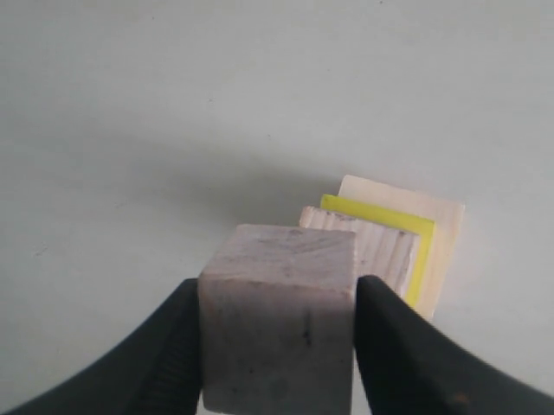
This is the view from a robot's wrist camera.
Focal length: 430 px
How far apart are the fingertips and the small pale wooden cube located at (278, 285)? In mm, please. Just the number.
25
